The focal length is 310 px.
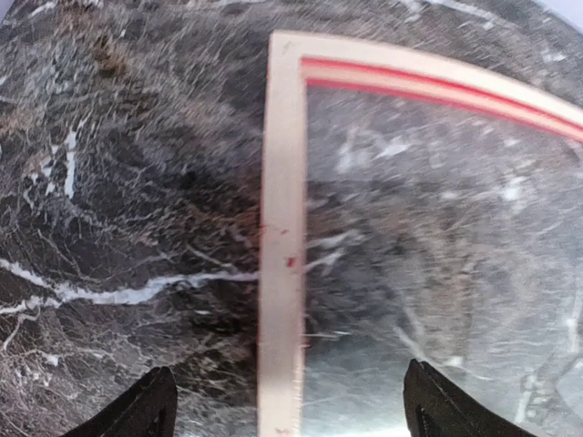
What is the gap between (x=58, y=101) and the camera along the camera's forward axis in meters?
0.147

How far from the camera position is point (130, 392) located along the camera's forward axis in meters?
0.072

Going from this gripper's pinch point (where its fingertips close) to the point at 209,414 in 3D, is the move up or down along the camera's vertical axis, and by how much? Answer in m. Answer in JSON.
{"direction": "down", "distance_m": 0.042}

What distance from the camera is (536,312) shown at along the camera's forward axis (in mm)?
153

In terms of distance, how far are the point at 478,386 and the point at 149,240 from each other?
7.92 inches

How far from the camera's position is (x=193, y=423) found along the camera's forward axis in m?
0.129

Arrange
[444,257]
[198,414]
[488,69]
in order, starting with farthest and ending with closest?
[488,69] → [444,257] → [198,414]

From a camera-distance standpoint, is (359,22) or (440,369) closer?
(440,369)

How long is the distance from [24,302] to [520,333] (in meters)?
0.298

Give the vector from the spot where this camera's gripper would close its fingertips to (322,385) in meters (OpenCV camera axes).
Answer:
(0.017, 0.027, 0.045)

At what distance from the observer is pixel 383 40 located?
0.169 m

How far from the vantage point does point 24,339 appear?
126 millimetres

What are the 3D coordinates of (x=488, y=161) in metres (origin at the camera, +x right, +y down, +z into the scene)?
(0.128, -0.036, 0.164)

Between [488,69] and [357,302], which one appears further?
[488,69]

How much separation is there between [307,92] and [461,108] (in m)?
0.100

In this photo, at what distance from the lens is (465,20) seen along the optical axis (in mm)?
183

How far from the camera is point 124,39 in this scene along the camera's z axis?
0.513ft

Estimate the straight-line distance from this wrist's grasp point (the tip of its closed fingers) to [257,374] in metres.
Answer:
0.050

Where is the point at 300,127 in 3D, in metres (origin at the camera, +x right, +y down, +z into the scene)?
(0.008, -0.046, 0.150)

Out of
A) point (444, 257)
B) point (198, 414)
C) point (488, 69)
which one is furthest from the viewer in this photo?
point (488, 69)

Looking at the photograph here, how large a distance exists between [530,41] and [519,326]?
9.77 inches

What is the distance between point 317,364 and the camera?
13.9cm

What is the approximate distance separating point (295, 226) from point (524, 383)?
0.188 m

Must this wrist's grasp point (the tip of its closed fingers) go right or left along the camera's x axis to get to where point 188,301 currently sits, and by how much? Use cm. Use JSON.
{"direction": "left", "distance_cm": 4.7}

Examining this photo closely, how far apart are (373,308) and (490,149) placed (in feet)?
0.412

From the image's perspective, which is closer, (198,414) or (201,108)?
(198,414)

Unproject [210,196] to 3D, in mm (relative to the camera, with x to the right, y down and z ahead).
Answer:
(-35, -11, 147)
